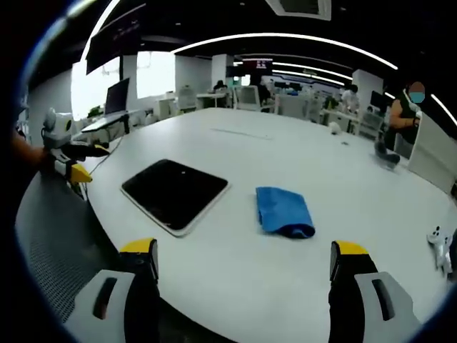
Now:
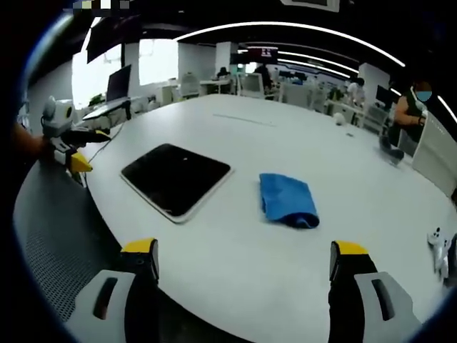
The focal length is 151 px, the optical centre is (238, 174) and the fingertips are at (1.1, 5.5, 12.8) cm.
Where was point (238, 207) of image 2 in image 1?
[236, 220]
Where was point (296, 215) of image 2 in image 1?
[292, 226]
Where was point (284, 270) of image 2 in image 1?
[281, 278]
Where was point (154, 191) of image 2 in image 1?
[154, 206]
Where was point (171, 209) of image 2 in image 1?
[170, 223]
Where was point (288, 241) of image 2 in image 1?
[284, 251]
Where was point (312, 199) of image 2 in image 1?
[307, 210]
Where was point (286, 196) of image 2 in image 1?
[282, 208]
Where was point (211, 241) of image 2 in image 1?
[210, 253]
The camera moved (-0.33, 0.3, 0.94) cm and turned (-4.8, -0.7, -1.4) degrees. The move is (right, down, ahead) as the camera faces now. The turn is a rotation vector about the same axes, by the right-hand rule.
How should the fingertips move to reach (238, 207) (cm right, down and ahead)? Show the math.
In image 1: (236, 220)
Lens distortion: small
With the camera's turn undone = (236, 220) rotated by (4.8, 0.7, 1.4) degrees = (237, 206)
Parallax in x = 237 - 238 = -1 px, too small to triangulate
Depth by eye ≈ 23.1 cm
Right of the camera = (x - centre x) × depth / focal length = (238 - 238) × 23.1 / 151 = 0.0 cm
Down from the camera = (y - centre y) × depth / focal length = (207 - 174) × 23.1 / 151 = 5.0 cm
From the fingertips = (right, down, depth) - fingertips = (0.0, 5.0, 23.1) - (1.1, 5.5, 12.8) = (-1.1, -0.5, 10.3) cm
Between the fingers? no
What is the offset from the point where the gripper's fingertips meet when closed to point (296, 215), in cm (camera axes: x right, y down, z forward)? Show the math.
In image 1: (292, 226)
Lens distortion: small
With the camera's turn undone = (292, 226) rotated by (4.8, 0.7, 1.4) degrees = (292, 214)
Parallax in x = 292 - 296 = -4 px, too small to triangulate
Depth by eye ≈ 19.8 cm
Right of the camera ≈ 8.3 cm
Down from the camera ≈ 5.8 cm
From the fingertips = (right, down, depth) - fingertips = (8.3, 5.8, 19.8) - (1.1, 5.5, 12.8) = (7.2, 0.3, 7.0) cm
Between the fingers? no
